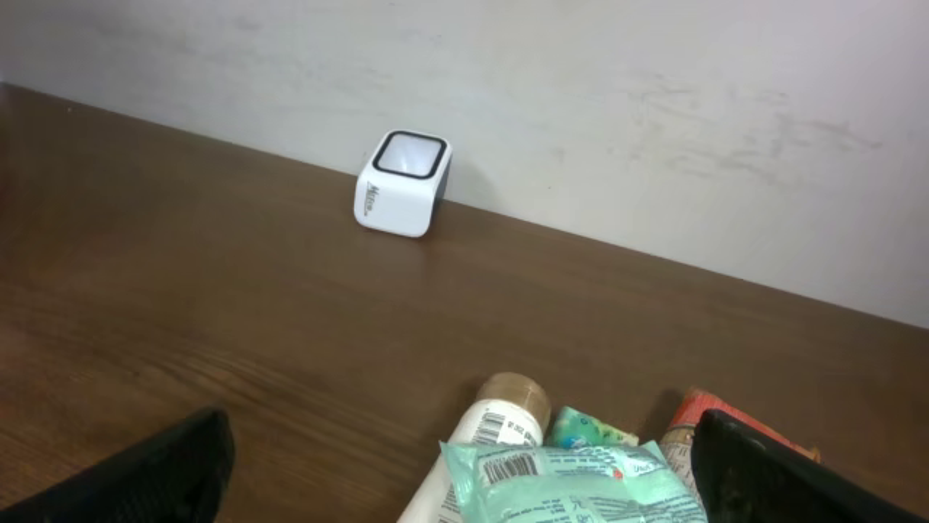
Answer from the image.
[request] How far in front of the end effector tip, along its axis, is the green packet at x=520, y=484, in mm? Roughly is fine.
[reply] Estimated 72 mm.
[request] Left/right offset of the green packet at x=520, y=484 with respect to the end effector, in mm? Roughly is fine.
[reply] 26 mm right, roughly.
[request] From the camera's perspective on the wrist, up or down to point at the green packet at x=520, y=484?
[reply] Shift down.
